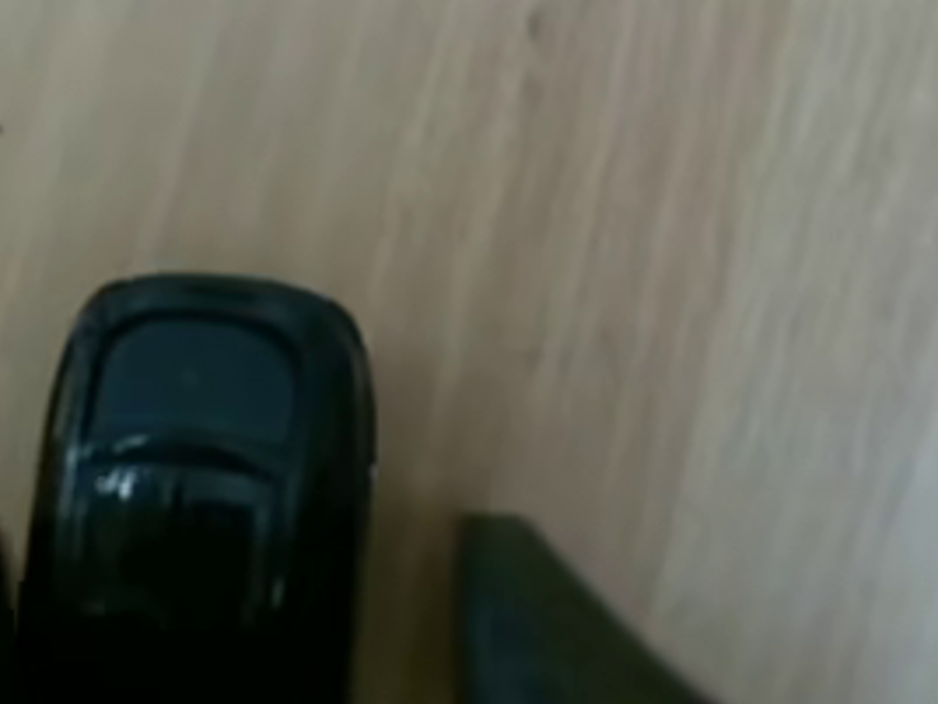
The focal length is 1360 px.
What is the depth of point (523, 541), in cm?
10.4
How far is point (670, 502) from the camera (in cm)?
12.7
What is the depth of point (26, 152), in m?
0.133
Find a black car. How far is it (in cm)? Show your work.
Pixel: (183, 474)
Endpoints: (19, 630), (347, 665)
Apparent size = sqrt((347 - 19)^2 + (665 - 630)^2) = 330 px
True size: about 2.6 cm
Distance from the camera = focal length * true size / apparent size = 1360 * 2.6 / 330 = 10.7 cm
